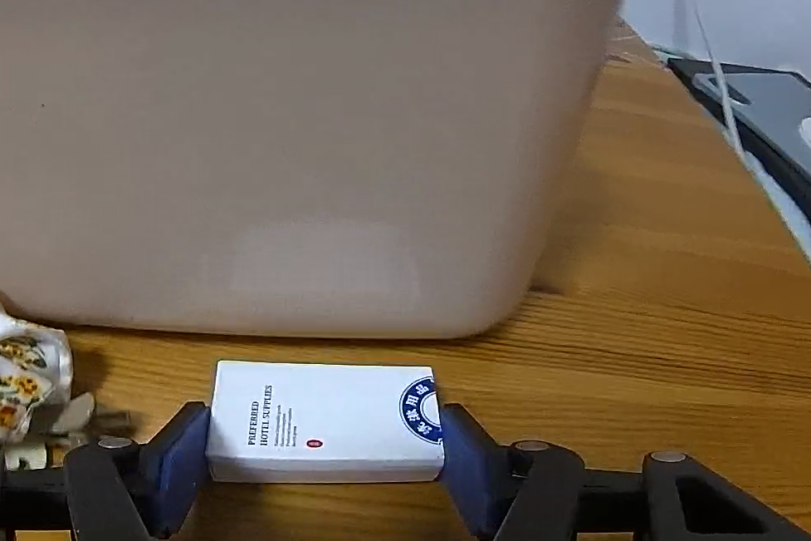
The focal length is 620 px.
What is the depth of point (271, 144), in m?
0.135
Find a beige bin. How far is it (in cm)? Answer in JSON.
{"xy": [181, 140], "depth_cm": 13.5}
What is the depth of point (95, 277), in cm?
17.1
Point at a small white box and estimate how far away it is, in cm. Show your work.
Location: (324, 424)
Edges: (324, 483), (327, 365)
Span in pixels = √((327 − 324)² + (483 − 365)²) = 118 px
True span ≈ 2.9 cm
Depth = focal length × true span / span in pixels = 620 × 2.9 / 118 = 15.2 cm
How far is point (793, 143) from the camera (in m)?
0.417
